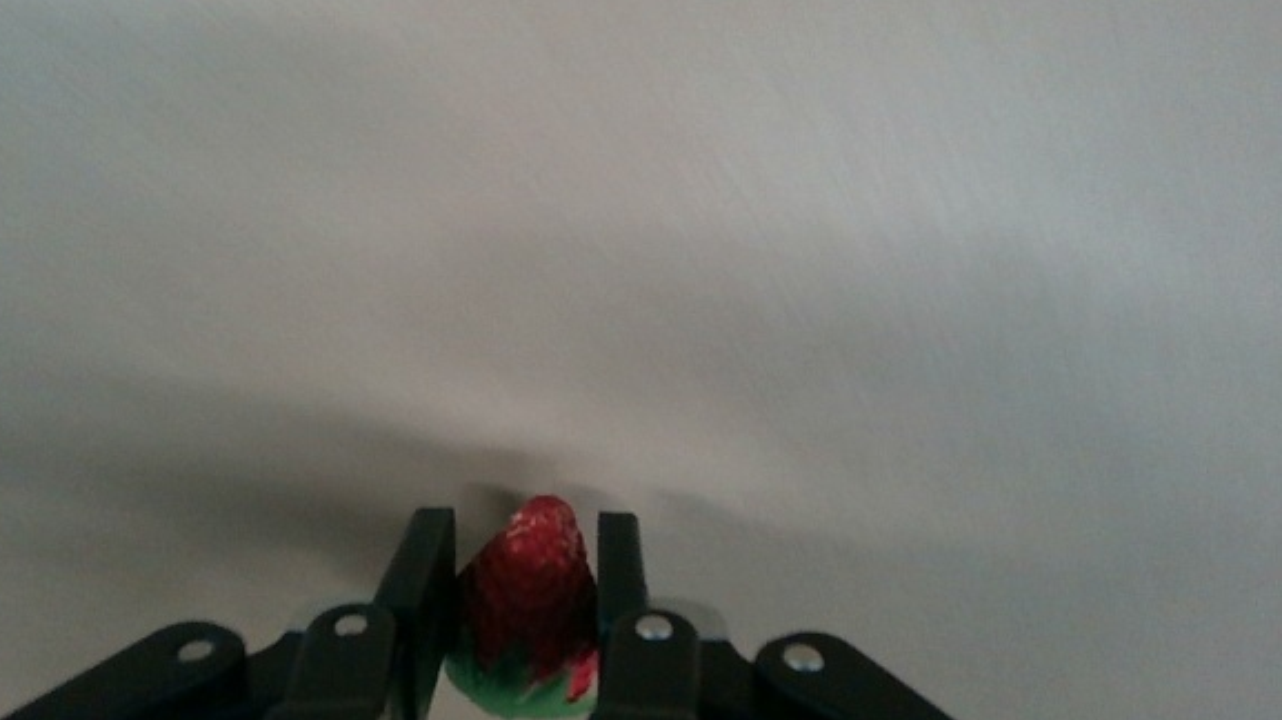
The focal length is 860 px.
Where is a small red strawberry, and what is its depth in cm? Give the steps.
Location: (523, 650)
Edges: (523, 507), (523, 716)
Size in the image = 716 - 507 = 209 px
Actual size ~ 3.4 cm
Depth = focal length * actual size / size in the image = 860 * 3.4 / 209 = 14.0 cm
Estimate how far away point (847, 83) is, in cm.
16.7
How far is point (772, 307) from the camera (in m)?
0.173
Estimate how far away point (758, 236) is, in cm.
17.1
